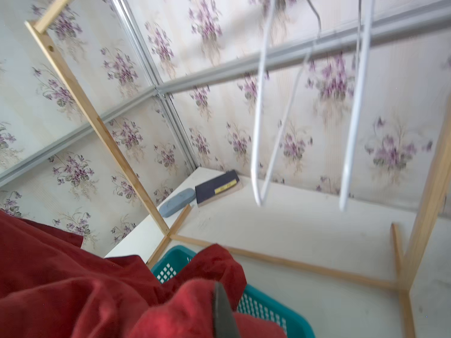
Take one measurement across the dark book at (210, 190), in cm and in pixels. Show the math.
True size ≈ 18.3 cm
Edge pixels: (196, 197), (238, 178)
Size in the image = √((238 − 196)² + (197 − 178)²) = 46 px
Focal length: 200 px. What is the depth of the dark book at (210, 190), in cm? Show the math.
Depth = focal length × true size ÷ size in the image = 200 × 18.3 ÷ 46 = 79.6 cm
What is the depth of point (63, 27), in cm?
63.8
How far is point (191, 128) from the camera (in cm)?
91.4
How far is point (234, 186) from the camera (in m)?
0.779
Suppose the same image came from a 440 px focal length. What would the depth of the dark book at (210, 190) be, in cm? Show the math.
Depth = focal length × true size ÷ size in the image = 440 × 18.3 ÷ 46 = 175.0 cm
